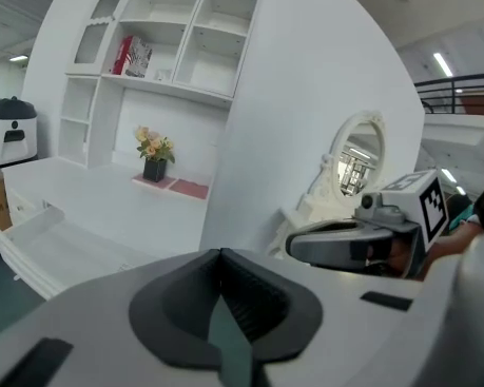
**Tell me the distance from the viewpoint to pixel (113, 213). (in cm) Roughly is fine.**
45 centimeters

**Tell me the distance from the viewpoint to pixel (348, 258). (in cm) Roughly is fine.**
13 centimeters

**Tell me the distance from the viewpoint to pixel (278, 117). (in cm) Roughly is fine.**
90 centimeters

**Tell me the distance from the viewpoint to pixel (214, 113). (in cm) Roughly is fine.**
85 centimeters

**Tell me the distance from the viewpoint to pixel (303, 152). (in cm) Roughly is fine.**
100 centimeters

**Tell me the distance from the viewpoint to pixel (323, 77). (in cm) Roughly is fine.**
84 centimeters

